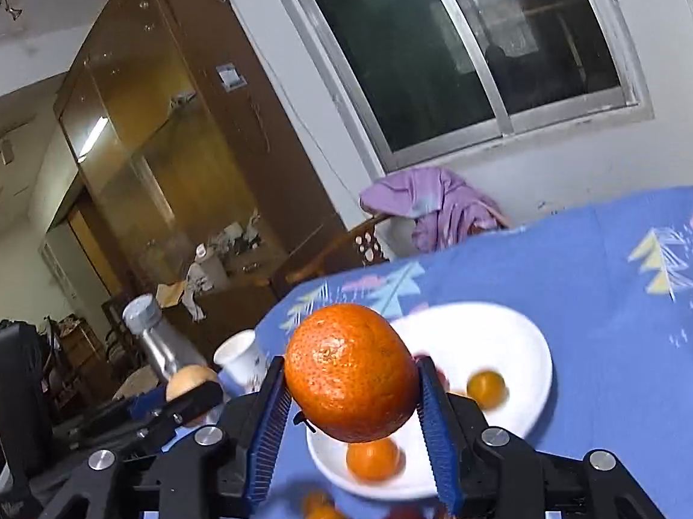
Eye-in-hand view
> What's the orange's width in mm?
approximately 38 millimeters
> depth from camera for the orange
[mm]
approximately 102 millimeters
